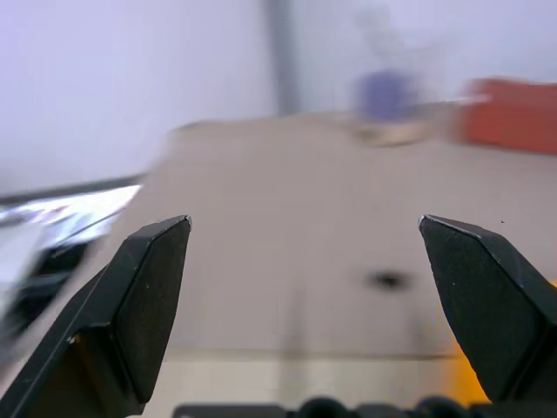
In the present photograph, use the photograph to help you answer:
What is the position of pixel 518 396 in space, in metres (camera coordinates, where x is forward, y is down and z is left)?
(0.066, 0.036, -0.047)

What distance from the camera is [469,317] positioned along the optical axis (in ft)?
0.263

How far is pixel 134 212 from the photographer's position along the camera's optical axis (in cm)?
41.3

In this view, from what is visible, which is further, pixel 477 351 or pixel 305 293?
pixel 305 293

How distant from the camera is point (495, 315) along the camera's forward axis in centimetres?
7.1

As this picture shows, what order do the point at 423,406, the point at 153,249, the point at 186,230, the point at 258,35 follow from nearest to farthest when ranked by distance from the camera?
the point at 423,406 < the point at 153,249 < the point at 186,230 < the point at 258,35

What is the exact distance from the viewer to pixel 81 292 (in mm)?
65

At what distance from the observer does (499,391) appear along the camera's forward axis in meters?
0.070

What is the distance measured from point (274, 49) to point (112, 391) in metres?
0.683

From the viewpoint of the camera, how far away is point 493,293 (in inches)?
2.84

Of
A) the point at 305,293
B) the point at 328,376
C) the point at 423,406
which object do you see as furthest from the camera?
the point at 305,293

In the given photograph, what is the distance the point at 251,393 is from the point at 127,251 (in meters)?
0.176

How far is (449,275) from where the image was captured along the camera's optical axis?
8.9 cm

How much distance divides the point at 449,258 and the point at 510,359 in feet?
0.092

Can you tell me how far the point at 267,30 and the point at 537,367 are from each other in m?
0.683

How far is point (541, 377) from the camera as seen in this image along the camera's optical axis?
0.062 m

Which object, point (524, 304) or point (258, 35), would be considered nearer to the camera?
point (524, 304)

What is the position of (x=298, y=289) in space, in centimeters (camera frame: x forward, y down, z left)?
(27.3, 6.3, -1.6)

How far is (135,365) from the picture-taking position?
0.215 ft

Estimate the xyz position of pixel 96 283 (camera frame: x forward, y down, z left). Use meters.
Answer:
(0.066, 0.014, 0.035)
